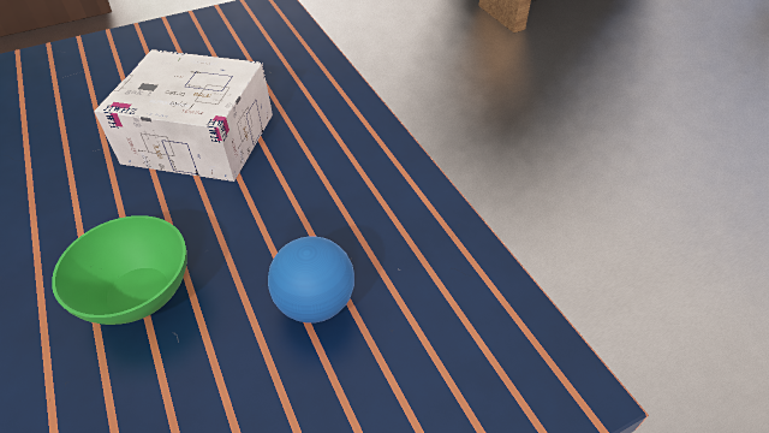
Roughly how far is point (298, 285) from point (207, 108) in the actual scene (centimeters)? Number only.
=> 22.2
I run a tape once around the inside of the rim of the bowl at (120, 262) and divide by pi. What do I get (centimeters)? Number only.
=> 9.5
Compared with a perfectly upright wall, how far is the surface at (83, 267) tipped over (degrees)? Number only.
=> 30
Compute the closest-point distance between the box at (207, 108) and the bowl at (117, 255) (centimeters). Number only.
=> 9.2
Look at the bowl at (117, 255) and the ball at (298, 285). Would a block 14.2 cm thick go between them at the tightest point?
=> nope
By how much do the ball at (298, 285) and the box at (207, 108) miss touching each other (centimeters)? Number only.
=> 13.8
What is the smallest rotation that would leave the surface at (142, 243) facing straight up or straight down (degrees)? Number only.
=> 55
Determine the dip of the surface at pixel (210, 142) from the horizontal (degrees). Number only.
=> 90
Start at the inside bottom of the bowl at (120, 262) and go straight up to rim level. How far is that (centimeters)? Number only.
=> 3.9
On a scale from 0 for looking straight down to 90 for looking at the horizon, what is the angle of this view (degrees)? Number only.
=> 42
